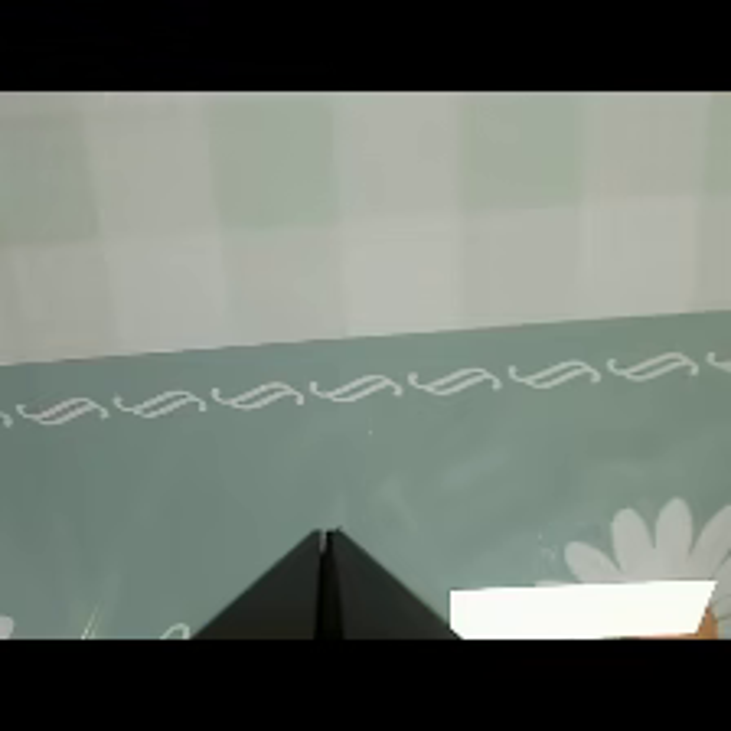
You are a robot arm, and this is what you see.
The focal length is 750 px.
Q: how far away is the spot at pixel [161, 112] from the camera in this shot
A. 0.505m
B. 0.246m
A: B.
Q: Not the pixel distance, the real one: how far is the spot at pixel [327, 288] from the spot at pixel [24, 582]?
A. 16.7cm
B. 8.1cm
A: A.
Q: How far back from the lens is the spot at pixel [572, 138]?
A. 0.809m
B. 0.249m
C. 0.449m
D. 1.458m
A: B.
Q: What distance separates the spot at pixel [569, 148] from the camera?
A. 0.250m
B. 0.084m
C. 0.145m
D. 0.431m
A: A.
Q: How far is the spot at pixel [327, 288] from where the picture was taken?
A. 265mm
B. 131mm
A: A.
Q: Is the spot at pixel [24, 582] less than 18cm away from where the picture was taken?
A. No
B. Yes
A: A.
